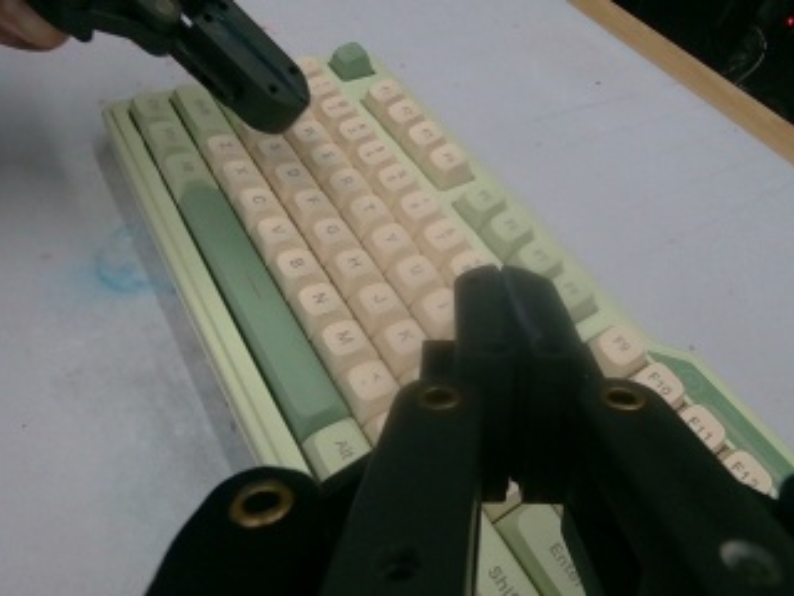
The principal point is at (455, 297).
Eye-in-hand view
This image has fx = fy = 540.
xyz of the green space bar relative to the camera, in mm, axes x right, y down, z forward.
[-49, 28, 173]

